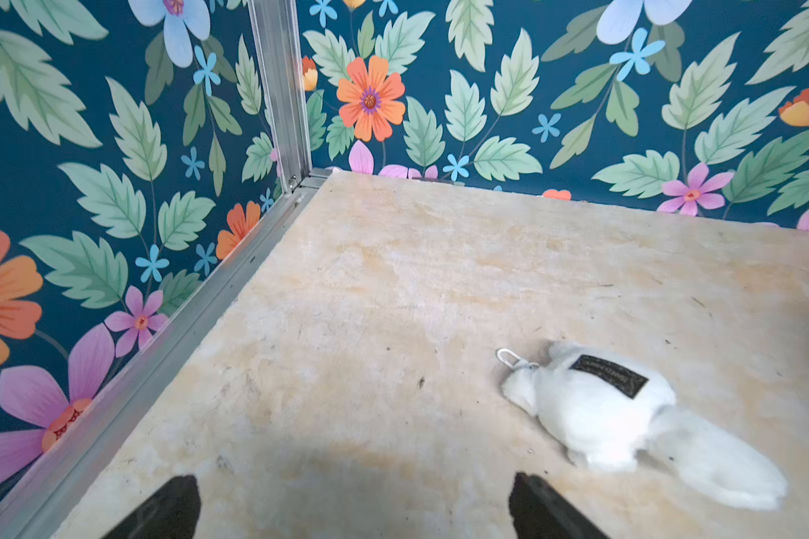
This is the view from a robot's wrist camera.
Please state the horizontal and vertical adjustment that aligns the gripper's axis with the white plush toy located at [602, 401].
right 11.7 centimeters, then down 2.8 centimeters
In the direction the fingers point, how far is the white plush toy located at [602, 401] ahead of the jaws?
about 6.4 centimeters
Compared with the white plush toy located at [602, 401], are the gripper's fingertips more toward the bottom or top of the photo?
bottom
